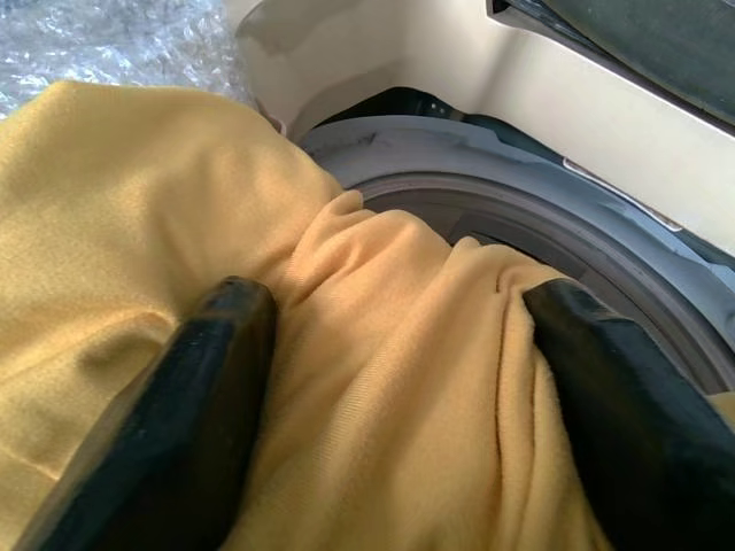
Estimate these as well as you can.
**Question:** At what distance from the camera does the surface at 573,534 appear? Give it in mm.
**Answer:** 66

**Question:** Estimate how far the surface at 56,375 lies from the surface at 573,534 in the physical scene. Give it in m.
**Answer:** 0.080

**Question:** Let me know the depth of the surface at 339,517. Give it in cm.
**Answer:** 6.4

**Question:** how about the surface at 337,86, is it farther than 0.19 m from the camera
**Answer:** Yep

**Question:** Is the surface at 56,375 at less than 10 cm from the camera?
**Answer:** Yep

